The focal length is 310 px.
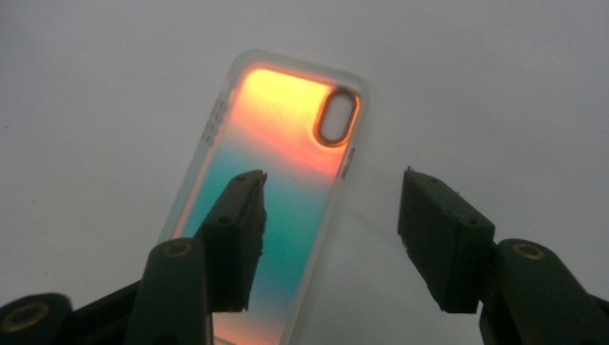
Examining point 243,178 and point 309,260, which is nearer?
point 243,178

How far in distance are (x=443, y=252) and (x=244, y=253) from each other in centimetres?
4.8

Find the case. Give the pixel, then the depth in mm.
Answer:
(277, 178), 166 mm

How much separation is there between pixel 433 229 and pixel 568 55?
0.162 metres

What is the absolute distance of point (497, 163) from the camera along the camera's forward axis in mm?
161

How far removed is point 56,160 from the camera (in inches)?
6.96

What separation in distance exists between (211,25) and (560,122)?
7.96 inches

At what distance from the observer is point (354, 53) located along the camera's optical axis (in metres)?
0.178

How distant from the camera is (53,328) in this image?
0.051 meters

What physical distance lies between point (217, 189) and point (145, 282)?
0.363 feet

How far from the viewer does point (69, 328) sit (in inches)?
2.16

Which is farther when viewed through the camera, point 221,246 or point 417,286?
point 417,286

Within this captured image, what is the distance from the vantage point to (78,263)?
165mm

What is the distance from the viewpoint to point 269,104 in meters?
0.174

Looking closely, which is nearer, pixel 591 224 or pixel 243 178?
pixel 243 178

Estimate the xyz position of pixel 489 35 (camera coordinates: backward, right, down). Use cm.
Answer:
(-17.5, 10.5, -7.7)

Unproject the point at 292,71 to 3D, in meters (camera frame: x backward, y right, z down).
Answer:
(-0.177, -0.007, -0.057)

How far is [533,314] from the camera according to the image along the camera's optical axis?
0.051 meters
